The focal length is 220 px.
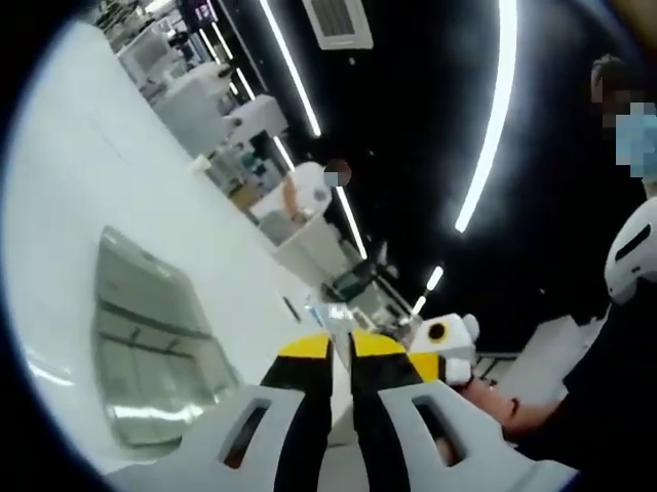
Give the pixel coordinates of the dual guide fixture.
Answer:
[144,349]

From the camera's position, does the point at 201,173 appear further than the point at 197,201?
Yes

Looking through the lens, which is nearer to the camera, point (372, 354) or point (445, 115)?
point (372, 354)

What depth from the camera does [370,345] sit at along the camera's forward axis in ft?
0.296

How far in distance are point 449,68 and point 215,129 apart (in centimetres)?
214.4

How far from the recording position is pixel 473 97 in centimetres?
149.6

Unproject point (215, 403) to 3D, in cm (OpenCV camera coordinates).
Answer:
(-14.3, 19.2, 17.0)

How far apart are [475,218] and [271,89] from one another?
16.637 feet

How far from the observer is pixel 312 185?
5.589ft

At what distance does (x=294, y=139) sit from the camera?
495.6 cm

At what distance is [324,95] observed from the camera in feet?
10.737

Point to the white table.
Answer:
(82, 185)

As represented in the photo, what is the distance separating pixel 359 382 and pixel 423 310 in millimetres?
6070

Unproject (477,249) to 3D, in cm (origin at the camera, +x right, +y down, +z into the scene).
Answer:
(215.7, 16.0, 285.7)

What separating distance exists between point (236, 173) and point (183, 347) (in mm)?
2963

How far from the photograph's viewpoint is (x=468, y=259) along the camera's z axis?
10.410 feet

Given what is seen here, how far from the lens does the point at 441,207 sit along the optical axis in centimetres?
303.9

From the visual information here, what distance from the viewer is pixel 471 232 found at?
278.6cm

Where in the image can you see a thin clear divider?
[331,314]
